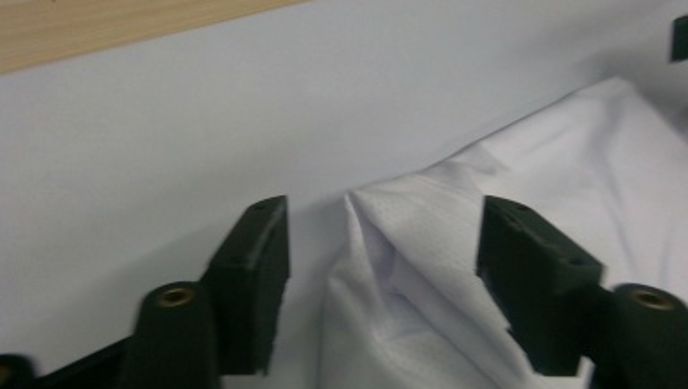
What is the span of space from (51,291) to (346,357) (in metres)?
0.10

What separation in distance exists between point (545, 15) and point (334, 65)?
0.18 m

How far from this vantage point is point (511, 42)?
9.92 inches

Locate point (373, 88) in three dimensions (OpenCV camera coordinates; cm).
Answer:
(1.6, -5.5, 20.3)

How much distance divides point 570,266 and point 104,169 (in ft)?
0.52

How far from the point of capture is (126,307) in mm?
127

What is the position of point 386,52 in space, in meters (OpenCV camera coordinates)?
(0.024, -0.080, 0.221)

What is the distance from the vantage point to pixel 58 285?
0.416 ft

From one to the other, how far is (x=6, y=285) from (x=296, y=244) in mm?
93

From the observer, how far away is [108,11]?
22.7cm

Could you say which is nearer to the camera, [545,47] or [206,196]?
[206,196]

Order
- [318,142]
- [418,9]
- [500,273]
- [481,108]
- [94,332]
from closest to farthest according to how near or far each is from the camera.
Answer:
[500,273], [94,332], [318,142], [481,108], [418,9]

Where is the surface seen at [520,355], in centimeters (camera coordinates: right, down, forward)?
(4.2, 3.8, 9.0)

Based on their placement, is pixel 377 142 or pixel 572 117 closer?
pixel 377 142

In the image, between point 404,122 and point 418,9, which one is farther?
point 418,9

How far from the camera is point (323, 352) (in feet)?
0.42

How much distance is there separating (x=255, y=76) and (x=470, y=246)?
13.2 cm

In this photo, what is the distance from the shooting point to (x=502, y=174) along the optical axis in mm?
187

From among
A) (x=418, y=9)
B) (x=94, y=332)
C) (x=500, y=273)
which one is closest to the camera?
(x=500, y=273)

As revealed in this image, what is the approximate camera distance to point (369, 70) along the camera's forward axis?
0.21 metres

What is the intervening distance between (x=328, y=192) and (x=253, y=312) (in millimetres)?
99

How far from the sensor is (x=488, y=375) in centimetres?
11.4

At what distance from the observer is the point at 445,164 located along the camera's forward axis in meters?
0.18
